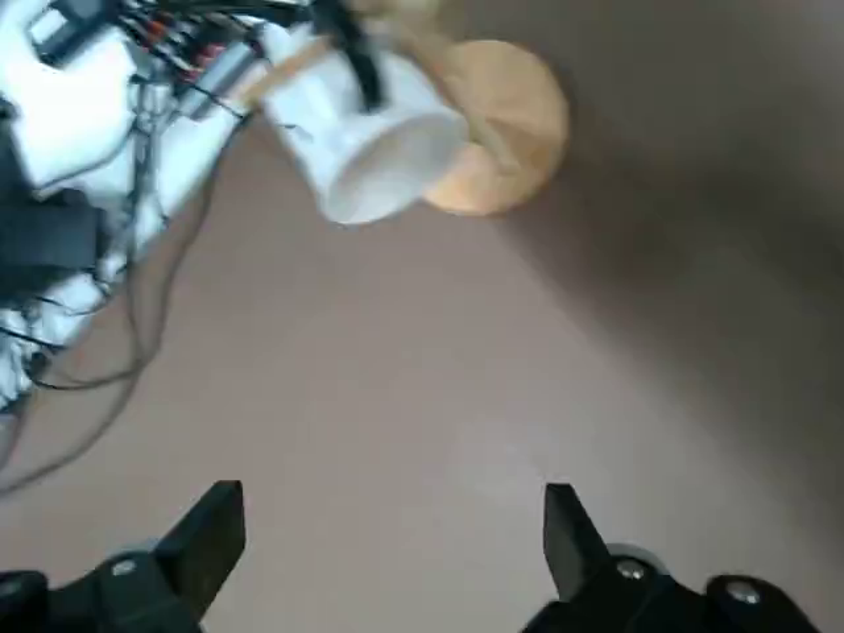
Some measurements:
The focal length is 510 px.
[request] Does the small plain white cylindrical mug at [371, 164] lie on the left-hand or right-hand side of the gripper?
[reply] left
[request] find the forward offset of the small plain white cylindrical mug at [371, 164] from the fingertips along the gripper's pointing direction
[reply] 14.9cm
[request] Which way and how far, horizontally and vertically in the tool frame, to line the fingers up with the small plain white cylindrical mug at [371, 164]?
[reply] left 2.4cm, up 12.3cm
